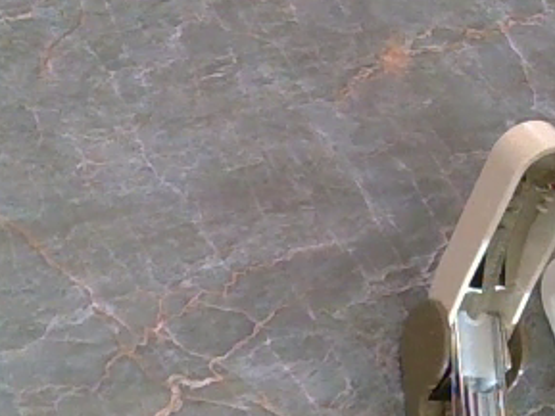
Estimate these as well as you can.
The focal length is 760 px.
Which one is more distant from the lens: the spot at (x=45, y=37) or the beige stapler near (x=484, y=388)?
Probably the spot at (x=45, y=37).
I need the actual distance from the spot at (x=14, y=138) to the beige stapler near (x=484, y=388), not the on-screen one. [millimetres]
Close to 149 millimetres.
What distance separates the spot at (x=492, y=196) from the spot at (x=45, y=37), in millimetres?
I'd say 143 millimetres.
